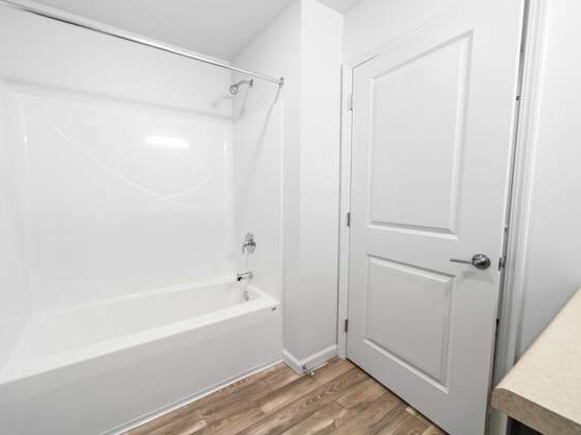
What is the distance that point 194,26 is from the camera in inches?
70.3

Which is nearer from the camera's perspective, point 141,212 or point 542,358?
point 542,358

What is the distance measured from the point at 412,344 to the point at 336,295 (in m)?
0.55

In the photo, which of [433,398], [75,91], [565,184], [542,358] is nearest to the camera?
[542,358]

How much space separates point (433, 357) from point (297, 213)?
1.05m

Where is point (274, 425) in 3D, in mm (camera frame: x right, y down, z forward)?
(-89, 1092, 1333)

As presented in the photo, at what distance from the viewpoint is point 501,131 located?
107cm

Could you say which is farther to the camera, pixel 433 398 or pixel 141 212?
pixel 141 212

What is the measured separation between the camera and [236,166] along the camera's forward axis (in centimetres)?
232

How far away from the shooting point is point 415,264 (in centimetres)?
138

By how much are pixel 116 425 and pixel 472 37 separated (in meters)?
2.48

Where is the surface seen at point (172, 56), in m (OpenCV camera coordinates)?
(-0.97, -1.30, 2.01)

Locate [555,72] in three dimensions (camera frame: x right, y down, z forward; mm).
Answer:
(955, -526, 967)

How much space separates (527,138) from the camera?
102cm

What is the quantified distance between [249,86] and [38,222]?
1.78 metres

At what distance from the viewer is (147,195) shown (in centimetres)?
197

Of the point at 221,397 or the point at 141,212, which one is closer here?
the point at 221,397

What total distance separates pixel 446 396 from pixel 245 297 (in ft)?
4.77

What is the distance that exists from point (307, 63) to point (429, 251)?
1.30 m

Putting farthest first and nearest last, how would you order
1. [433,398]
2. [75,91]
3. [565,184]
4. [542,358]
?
1. [75,91]
2. [433,398]
3. [565,184]
4. [542,358]

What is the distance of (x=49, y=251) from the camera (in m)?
1.64

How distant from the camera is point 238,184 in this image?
7.61 feet

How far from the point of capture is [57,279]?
5.47 ft
